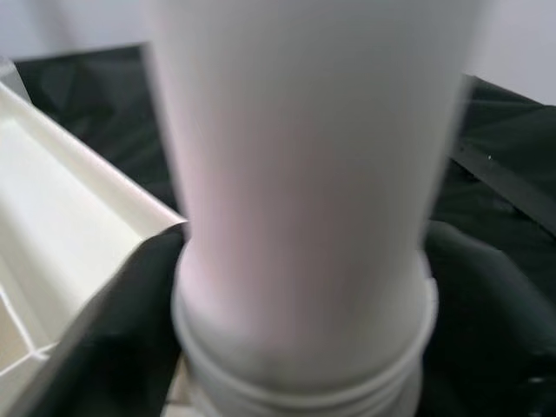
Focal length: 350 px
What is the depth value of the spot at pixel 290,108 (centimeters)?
I'd estimate 4.7 cm.
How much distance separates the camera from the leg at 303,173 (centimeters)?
It's roughly 5.0 cm from the lens.
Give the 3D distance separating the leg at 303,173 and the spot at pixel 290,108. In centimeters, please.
My estimate is 0.9 cm.
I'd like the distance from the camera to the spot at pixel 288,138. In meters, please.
I'd say 0.048 m.
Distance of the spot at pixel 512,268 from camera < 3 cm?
no
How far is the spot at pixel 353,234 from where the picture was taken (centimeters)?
5.4 cm.
